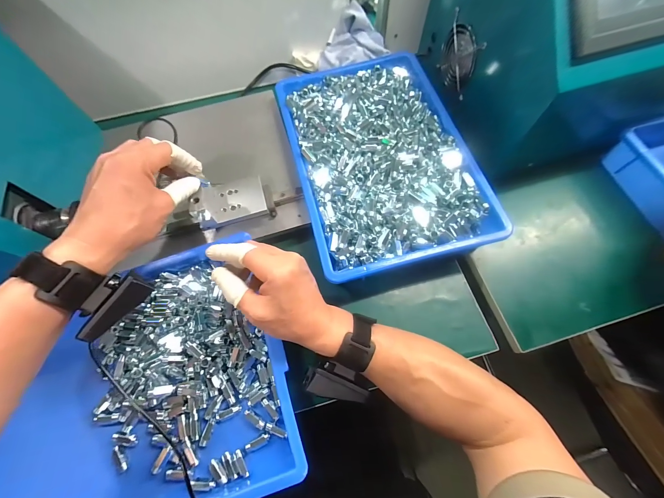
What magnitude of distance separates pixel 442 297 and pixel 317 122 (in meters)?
0.306

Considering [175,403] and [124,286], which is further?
[175,403]

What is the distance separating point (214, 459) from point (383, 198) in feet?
1.221

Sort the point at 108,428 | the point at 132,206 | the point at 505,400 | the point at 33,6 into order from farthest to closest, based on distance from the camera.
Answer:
the point at 33,6
the point at 108,428
the point at 505,400
the point at 132,206

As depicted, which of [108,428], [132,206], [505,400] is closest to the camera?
[132,206]

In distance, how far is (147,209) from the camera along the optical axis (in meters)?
0.271

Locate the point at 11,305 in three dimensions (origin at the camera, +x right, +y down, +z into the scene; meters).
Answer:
(-0.238, 0.042, 0.208)

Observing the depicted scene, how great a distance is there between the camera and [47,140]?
395 millimetres

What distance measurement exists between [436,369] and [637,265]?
31.7 centimetres

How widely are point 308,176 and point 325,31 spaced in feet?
1.016

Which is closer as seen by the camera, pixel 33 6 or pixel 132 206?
pixel 132 206

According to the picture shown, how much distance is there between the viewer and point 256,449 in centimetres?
32.1

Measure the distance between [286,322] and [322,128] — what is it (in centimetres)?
28.8

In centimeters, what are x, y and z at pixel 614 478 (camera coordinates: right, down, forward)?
(91.9, 74.4, 90.9)

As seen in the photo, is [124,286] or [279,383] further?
[279,383]

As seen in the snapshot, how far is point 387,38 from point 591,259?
0.508 metres

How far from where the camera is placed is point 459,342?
35.7 cm

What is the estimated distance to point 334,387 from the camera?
0.995ft

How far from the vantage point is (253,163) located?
0.447 m

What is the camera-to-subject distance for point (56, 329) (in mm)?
234

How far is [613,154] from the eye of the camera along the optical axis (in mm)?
430

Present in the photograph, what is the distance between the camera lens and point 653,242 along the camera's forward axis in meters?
0.366

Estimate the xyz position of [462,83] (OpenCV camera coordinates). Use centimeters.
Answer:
(20.4, -25.7, 43.5)
